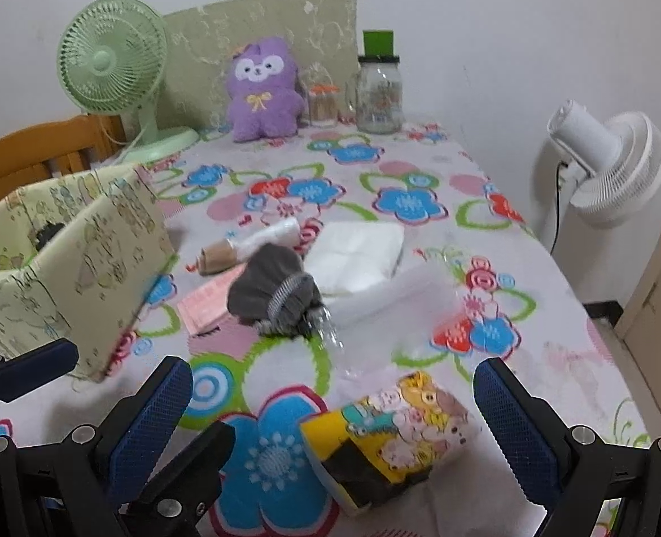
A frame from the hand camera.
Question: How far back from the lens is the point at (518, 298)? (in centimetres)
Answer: Approximately 24.7 cm.

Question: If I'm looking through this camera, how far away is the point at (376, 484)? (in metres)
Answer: Approximately 0.129 m.

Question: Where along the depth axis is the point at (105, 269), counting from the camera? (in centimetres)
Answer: Approximately 20.9 cm.

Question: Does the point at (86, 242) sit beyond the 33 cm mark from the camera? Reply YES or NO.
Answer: NO.

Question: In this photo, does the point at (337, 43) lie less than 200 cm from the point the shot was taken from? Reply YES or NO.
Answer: YES.

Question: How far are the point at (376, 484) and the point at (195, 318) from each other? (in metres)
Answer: Approximately 0.176 m.

